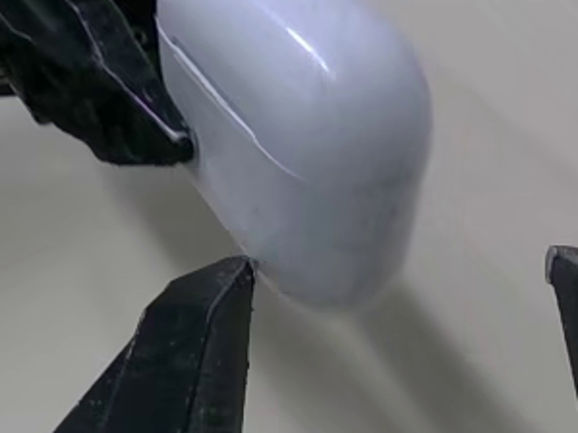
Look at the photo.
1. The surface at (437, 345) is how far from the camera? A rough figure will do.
Approx. 0.24 m.
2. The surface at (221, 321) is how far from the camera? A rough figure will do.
Approx. 0.08 m.
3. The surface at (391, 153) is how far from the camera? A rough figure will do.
Approx. 0.08 m.
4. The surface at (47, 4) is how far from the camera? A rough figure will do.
Approx. 0.14 m.
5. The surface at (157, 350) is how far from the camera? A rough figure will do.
Approx. 0.07 m.
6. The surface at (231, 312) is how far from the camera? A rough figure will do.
Approx. 0.09 m.
